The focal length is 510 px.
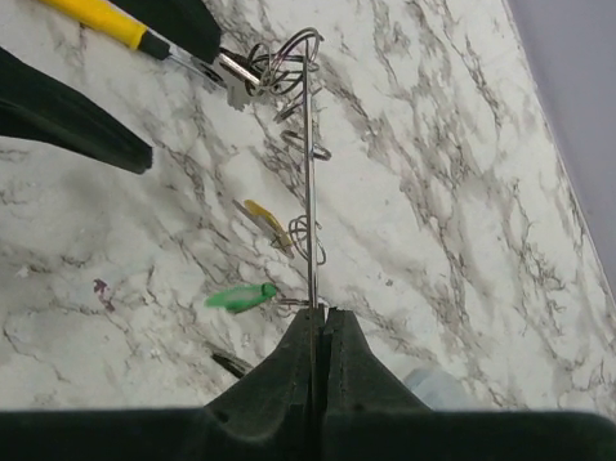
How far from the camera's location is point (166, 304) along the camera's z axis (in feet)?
1.243

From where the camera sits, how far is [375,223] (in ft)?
1.519

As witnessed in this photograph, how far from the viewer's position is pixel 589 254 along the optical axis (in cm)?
60.7

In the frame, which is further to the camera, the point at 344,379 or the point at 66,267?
the point at 66,267

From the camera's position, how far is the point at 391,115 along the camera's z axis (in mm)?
476

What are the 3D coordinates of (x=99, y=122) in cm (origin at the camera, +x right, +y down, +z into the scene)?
(-5.4, -2.8, 13.8)

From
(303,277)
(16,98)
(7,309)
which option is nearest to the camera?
(16,98)

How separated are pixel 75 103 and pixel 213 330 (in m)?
0.283

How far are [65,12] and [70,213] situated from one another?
0.434 feet

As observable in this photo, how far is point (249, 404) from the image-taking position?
0.255 feet

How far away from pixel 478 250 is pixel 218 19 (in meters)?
0.331

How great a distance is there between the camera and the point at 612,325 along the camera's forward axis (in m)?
0.626

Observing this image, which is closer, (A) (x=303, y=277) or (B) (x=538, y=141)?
(A) (x=303, y=277)

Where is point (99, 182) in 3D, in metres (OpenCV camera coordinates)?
(-0.143, -0.033, 0.363)

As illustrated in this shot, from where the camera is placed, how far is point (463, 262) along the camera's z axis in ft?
1.673

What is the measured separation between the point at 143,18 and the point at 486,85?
450 mm

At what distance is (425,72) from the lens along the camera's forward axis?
496 millimetres

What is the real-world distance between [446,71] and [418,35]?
46 mm

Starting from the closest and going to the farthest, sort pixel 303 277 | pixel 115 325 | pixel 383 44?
pixel 115 325, pixel 303 277, pixel 383 44

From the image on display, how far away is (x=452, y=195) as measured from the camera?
0.506m

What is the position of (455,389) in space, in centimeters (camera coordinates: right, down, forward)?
(13.5, 14.5, 44.5)

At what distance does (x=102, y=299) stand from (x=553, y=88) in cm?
51.7

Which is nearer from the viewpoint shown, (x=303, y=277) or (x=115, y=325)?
(x=115, y=325)
